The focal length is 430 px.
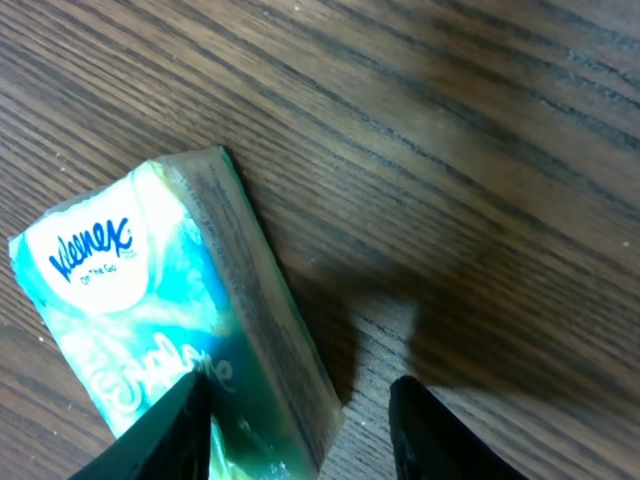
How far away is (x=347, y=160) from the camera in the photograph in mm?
91

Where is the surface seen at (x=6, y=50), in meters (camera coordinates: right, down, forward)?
(-0.083, -0.050, 0.111)

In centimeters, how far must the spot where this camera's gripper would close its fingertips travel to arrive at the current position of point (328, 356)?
1.4

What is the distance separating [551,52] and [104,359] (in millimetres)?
110

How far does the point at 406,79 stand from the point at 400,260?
0.037m

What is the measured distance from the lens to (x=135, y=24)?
97mm

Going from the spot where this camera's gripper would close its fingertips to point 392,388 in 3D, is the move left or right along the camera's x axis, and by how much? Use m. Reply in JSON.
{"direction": "right", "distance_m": 0.018}

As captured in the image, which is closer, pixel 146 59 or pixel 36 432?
pixel 146 59

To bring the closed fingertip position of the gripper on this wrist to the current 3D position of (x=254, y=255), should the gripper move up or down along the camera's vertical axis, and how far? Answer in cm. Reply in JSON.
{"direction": "up", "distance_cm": 3.1}

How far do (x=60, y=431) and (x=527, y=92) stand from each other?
0.182m

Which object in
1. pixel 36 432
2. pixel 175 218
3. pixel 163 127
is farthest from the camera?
pixel 36 432

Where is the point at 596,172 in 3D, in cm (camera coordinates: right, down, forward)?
(4.9, -1.2, 7.7)

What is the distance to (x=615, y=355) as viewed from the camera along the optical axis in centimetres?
8.5

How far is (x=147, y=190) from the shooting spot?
8.2 centimetres

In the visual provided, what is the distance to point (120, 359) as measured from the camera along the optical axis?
0.319 feet

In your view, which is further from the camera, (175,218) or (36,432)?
(36,432)

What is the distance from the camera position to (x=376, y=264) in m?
0.096

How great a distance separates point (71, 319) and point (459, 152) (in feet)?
0.305

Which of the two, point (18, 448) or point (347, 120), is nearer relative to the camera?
point (347, 120)

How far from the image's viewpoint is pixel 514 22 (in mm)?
74

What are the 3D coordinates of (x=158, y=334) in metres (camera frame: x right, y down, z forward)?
(-0.034, 0.020, 0.091)

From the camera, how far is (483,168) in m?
0.083

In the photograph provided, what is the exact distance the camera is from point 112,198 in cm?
8.6

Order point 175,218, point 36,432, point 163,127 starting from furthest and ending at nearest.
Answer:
1. point 36,432
2. point 163,127
3. point 175,218

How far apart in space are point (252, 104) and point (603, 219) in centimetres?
7.2

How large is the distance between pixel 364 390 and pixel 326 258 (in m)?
0.035

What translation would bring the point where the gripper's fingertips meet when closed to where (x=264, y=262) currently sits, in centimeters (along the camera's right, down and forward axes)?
(-1.1, -2.9, 0.4)
